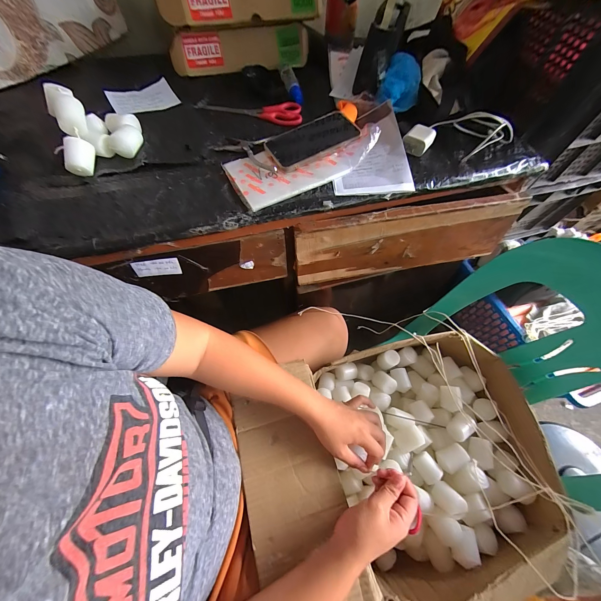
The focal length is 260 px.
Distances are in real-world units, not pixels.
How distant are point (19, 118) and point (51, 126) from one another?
3.63 inches

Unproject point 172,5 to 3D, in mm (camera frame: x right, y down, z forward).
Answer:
(-235, -541, 475)

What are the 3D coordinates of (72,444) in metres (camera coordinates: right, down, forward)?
(-0.152, 0.096, 0.173)

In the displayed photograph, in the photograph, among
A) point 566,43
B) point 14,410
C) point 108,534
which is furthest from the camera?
point 566,43

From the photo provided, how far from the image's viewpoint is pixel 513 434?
0.46 metres

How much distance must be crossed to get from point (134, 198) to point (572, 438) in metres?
1.45

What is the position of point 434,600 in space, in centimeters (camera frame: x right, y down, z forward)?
(18.1, 40.4, 35.0)

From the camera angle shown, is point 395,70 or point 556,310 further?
point 556,310

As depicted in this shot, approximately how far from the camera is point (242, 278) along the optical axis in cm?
47.9

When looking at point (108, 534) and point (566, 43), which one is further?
point (566, 43)

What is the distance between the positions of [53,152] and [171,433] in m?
0.49

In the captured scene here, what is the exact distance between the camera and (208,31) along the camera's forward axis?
0.52m

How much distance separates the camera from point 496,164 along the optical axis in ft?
1.49

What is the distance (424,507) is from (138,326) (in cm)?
50.3

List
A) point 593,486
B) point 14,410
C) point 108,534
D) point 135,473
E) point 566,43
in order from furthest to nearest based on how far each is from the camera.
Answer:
point 566,43, point 593,486, point 135,473, point 108,534, point 14,410

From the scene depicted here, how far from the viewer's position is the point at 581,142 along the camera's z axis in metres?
0.52

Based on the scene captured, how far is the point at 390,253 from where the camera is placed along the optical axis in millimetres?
491

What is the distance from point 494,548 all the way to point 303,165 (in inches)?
26.86

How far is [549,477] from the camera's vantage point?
415 mm

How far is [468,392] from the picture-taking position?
0.52 metres

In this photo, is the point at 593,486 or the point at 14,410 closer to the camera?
the point at 14,410

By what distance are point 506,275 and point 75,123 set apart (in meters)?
0.75

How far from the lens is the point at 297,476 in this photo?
0.39 m
